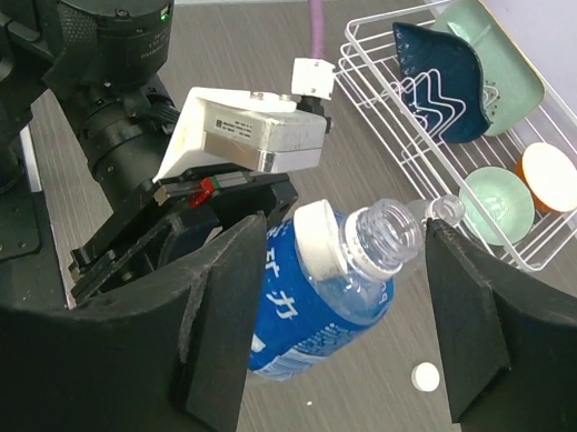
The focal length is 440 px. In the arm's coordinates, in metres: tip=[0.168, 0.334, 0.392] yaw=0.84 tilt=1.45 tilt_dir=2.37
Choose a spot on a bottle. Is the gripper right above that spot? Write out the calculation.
Bottle: pixel (332, 265)
Going straight down, the gripper lands at: (325, 250)
Gap right in the picture ≈ 0.004 m
Gap up in the picture ≈ -0.004 m
Picture right, in the arm's axes = (cos(yaw), sin(yaw)) = (cos(0.84), sin(0.84)) = (0.667, 0.745)
Picture up, in the arm's axes = (-sin(yaw), cos(yaw)) = (-0.745, 0.667)
Move = gap right * picture right + gap up * picture up = 0.004 * (0.667, 0.745) + (-0.004) * (-0.745, 0.667) = (0.006, 0.000) m
Goal = tip + move = (0.168, 0.334) + (0.006, 0.000) = (0.174, 0.334) m
Length of the move = sqrt(0.006^2 + 0.000^2) = 0.006 m
Lined up (within 0.02 m)? 0.006 < 0.02, so yes
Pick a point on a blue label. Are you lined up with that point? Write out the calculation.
Blue label: pixel (300, 330)
Going straight down, the gripper lands at: (325, 250)
Gap right in the picture ≈ -0.001 m
Gap up in the picture ≈ -0.023 m
Picture right, in the arm's axes = (cos(yaw), sin(yaw)) = (cos(0.84), sin(0.84)) = (0.667, 0.745)
Picture up, in the arm's axes = (-sin(yaw), cos(yaw)) = (-0.745, 0.667)
Move = gap right * picture right + gap up * picture up = -0.001 * (0.667, 0.745) + (-0.023) * (-0.745, 0.667) = (0.016, -0.016) m
Goal = tip + move = (0.168, 0.334) + (0.016, -0.016) = (0.184, 0.318) m
Length of the move = sqrt(0.016^2 + (-0.016)^2) = 0.023 m
Lined up (within 0.02 m)? 0.023 >= 0.02, so no
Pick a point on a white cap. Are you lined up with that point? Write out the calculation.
White cap: pixel (426, 374)
Going straight down, the gripper lands at: (325, 250)
Gap right in the picture ≈ 0.227 m
Gap up in the picture ≈ 0.009 m, after correcting for the viewing angle (in raw pixels, the point is below the landing spot)
Picture right, in the arm's axes = (cos(yaw), sin(yaw)) = (cos(0.84), sin(0.84)) = (0.667, 0.745)
Picture up, in the arm's axes = (-sin(yaw), cos(yaw)) = (-0.745, 0.667)
Move = gap right * picture right + gap up * picture up = 0.227 * (0.667, 0.745) + 0.009 * (-0.745, 0.667) = (0.145, 0.175) m
Goal = tip + move = (0.168, 0.334) + (0.145, 0.175) = (0.313, 0.509) m
Length of the move = sqrt(0.145^2 + 0.175^2) = 0.227 m
Lined up (within 0.02 m)? 0.227 >= 0.02, so no
